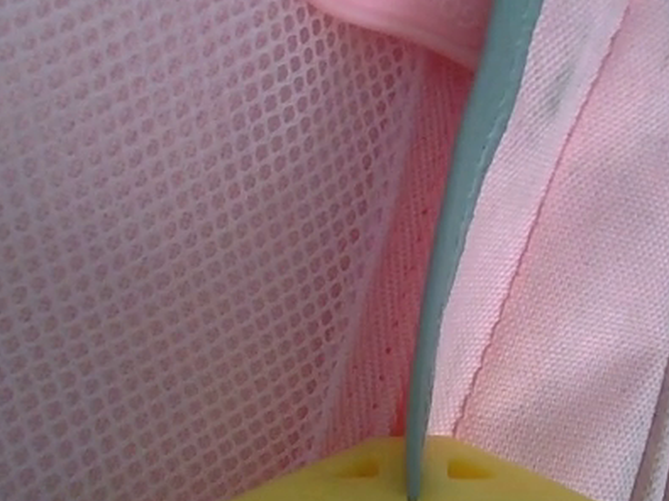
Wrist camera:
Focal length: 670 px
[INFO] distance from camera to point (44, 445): 9.7 centimeters
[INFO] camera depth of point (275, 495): 7.5 centimeters
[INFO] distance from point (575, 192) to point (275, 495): 5.7 centimeters
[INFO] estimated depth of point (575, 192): 9.3 centimeters
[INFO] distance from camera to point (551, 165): 9.1 centimeters
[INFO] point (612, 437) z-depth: 9.3 centimeters
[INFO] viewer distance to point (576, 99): 9.2 centimeters
